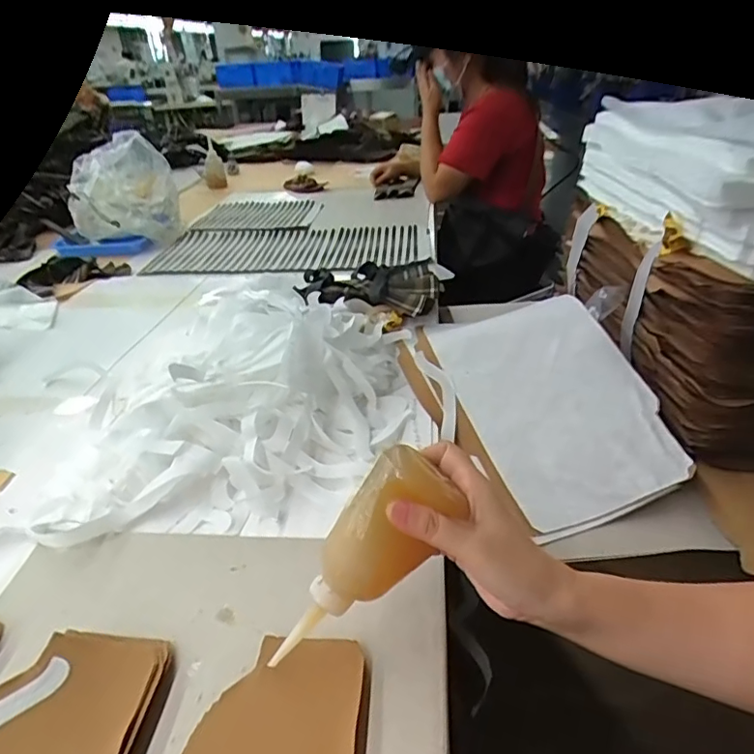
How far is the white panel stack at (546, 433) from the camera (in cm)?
60.3
